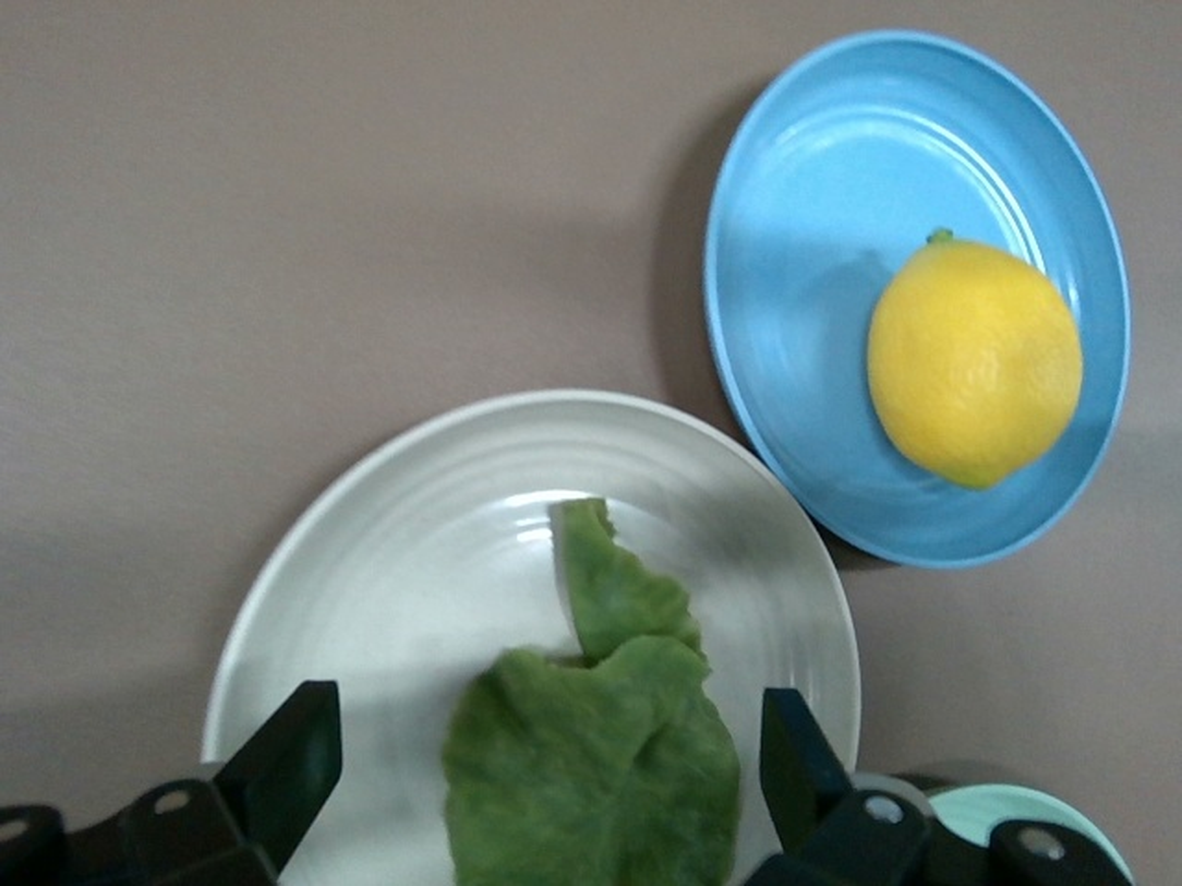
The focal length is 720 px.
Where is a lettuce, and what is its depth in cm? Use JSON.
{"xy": [591, 746], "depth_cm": 21.2}
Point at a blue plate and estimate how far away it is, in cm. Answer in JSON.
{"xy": [813, 277], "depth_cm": 26.7}
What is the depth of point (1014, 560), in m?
0.301
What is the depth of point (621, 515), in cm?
23.4
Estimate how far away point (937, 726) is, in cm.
28.2
